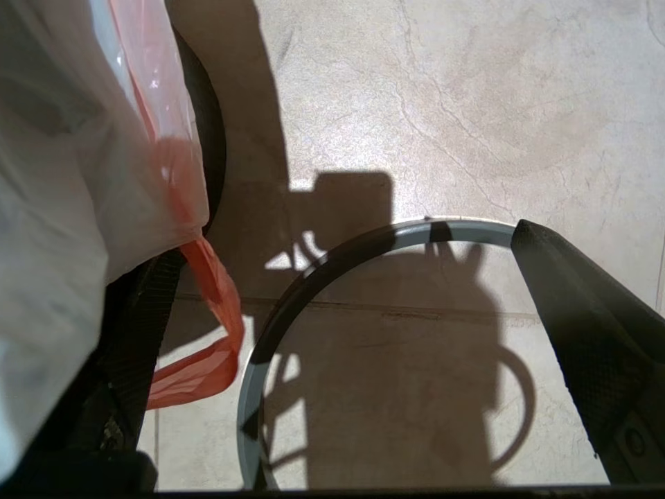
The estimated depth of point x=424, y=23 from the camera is 0.254 meters.
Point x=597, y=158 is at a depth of 0.261 meters.
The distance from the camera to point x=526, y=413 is 0.284 meters.
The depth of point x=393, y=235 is 0.267 meters.
